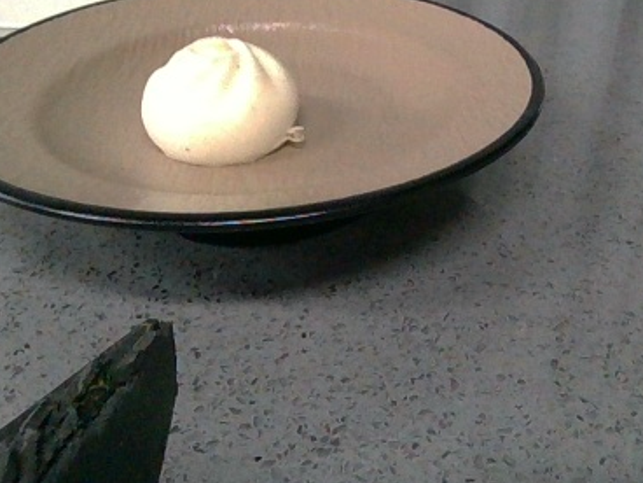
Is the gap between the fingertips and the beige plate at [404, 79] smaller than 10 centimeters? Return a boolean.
false
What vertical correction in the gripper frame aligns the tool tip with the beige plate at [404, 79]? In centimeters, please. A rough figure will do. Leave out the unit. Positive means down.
4
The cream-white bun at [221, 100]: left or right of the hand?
left
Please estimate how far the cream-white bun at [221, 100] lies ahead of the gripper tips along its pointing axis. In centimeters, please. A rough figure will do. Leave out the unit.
14
